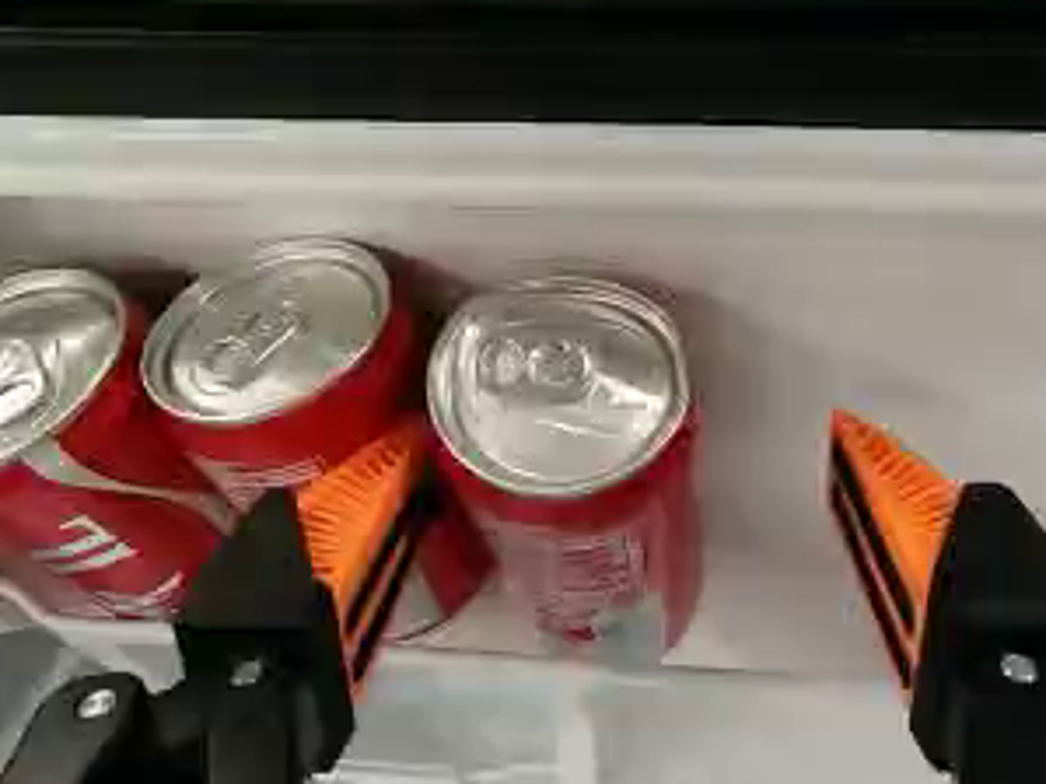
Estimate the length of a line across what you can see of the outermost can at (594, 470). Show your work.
True size: about 4.8 cm
Edges: (444, 475), (689, 467)
Apparent size = sqrt((689 - 444)^2 + (475 - 467)^2) = 245 px
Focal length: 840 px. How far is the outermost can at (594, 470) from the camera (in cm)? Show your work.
Depth = focal length * true size / apparent size = 840 * 4.8 / 245 = 16.5 cm
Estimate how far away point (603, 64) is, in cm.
14.9
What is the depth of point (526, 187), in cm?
16.4
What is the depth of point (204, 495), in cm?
19.4
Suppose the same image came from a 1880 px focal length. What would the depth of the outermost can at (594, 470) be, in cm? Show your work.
Depth = focal length * true size / apparent size = 1880 * 4.8 / 245 = 36.8 cm
